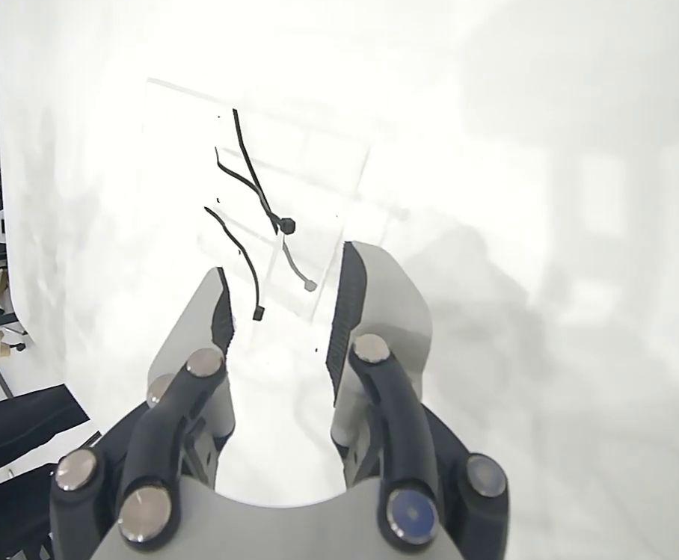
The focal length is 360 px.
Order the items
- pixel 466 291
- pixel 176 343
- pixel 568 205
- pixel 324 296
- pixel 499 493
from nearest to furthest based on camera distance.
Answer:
pixel 499 493 < pixel 176 343 < pixel 568 205 < pixel 466 291 < pixel 324 296

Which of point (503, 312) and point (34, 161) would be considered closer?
point (503, 312)

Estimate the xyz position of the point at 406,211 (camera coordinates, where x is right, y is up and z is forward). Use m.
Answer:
(0.026, 0.026, 0.140)

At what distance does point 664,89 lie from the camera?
94mm

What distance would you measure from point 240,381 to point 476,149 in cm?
17.7

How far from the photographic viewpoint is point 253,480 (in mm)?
235

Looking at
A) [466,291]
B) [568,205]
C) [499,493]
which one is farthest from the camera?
[466,291]

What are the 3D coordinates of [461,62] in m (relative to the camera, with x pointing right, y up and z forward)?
(0.041, 0.072, 0.116)

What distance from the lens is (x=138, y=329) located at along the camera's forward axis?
271 millimetres

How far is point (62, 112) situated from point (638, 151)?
36.7 cm

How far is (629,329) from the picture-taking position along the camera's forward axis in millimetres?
114

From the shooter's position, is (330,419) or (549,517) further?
(330,419)

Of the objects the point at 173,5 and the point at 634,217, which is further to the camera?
the point at 173,5

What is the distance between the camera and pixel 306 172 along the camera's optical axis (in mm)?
158

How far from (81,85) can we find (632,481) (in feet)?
1.232

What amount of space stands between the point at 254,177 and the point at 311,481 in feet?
0.540

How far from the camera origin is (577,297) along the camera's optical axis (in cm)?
11.9

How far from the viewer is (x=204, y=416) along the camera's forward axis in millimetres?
76

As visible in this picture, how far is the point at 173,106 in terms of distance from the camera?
0.631ft

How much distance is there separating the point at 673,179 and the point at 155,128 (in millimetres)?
239

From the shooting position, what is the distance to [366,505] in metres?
0.061

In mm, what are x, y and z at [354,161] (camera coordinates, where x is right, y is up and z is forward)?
(7, 48, 145)

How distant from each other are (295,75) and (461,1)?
7.0 centimetres
